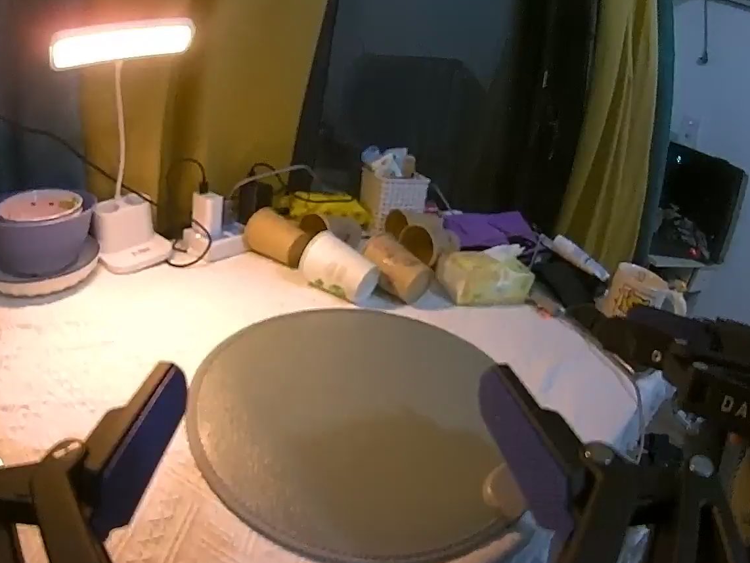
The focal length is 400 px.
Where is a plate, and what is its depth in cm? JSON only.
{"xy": [12, 285], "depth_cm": 35.5}
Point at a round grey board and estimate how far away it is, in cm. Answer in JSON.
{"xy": [337, 431], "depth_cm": 30.0}
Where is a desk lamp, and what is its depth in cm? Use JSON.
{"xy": [122, 223], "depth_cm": 49.7}
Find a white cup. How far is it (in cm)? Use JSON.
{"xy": [330, 265], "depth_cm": 48.5}
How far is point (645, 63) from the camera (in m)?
0.864
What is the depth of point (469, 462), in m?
0.278
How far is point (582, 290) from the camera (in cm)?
56.1
